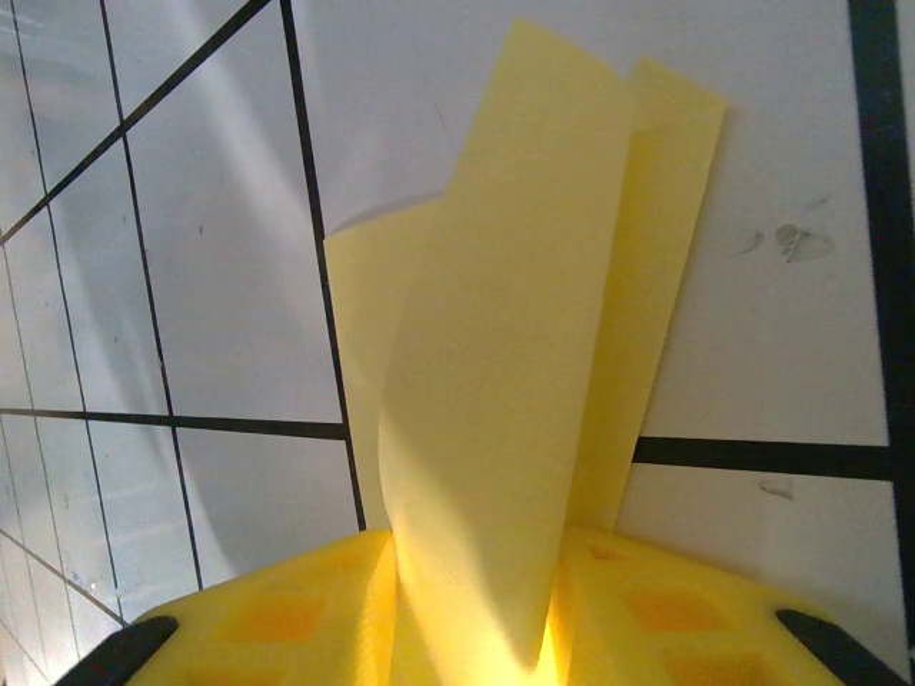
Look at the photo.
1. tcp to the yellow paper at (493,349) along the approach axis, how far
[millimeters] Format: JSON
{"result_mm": 12}
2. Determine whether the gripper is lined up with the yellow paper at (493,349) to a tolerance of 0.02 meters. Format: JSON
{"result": false}
